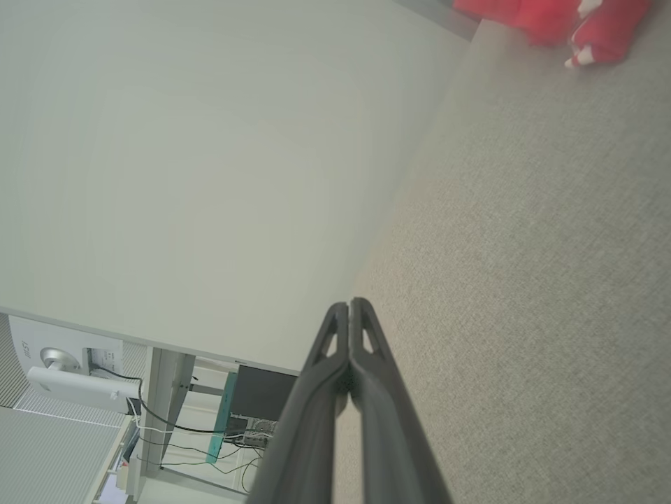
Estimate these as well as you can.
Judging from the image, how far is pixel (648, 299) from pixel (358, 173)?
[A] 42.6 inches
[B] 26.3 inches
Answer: [B] 26.3 inches
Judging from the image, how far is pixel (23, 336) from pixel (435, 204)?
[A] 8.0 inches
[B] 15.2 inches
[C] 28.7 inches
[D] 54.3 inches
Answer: [D] 54.3 inches
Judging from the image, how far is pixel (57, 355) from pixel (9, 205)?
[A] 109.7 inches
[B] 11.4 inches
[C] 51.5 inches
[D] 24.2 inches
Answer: [D] 24.2 inches
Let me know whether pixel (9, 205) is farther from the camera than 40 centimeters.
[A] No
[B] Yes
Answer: [B] Yes
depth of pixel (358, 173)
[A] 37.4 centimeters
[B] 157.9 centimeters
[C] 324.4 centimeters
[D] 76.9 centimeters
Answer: [D] 76.9 centimeters
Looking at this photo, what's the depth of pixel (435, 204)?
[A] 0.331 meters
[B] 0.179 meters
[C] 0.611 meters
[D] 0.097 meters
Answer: [A] 0.331 meters
